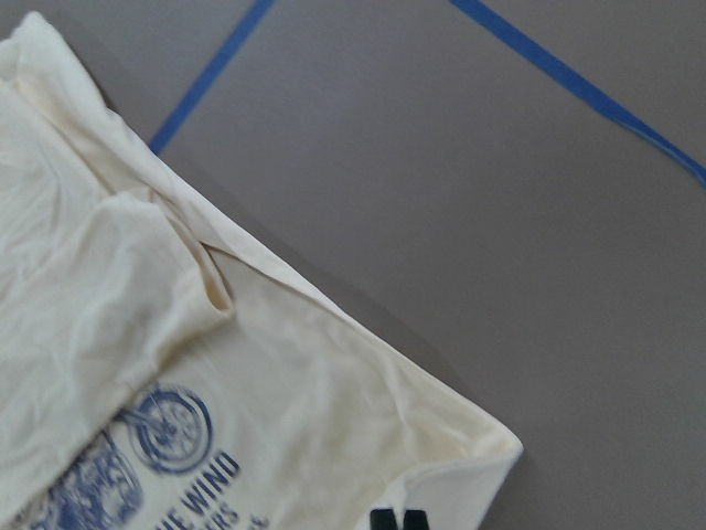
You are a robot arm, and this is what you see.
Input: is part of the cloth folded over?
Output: yes, it is
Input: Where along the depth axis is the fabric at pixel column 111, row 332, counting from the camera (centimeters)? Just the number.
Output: 30.4
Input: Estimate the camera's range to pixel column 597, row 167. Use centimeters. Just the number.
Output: 27.1
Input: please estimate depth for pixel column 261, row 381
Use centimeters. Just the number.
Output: 29.3
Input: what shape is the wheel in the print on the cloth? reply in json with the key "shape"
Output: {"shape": "round"}
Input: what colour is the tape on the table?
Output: blue
